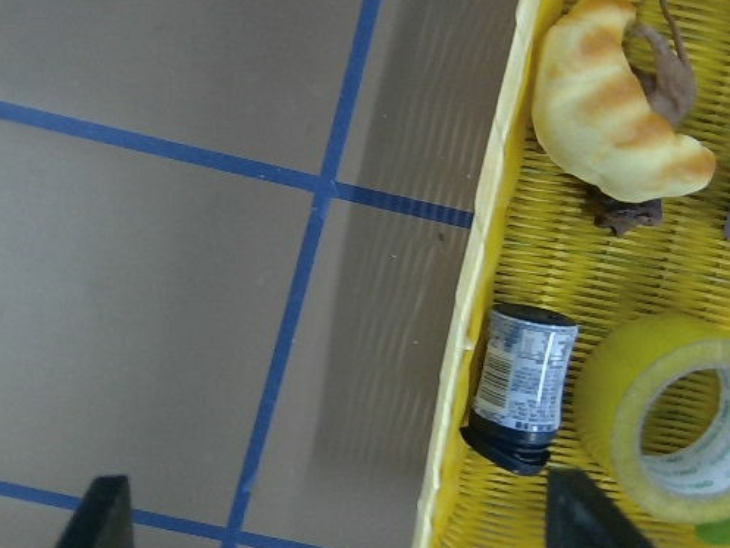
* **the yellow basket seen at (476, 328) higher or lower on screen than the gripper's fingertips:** Higher.
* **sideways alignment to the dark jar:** 12 centimeters right.
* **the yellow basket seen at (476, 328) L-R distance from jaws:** 9 centimeters right.
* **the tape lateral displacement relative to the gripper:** 17 centimeters right.
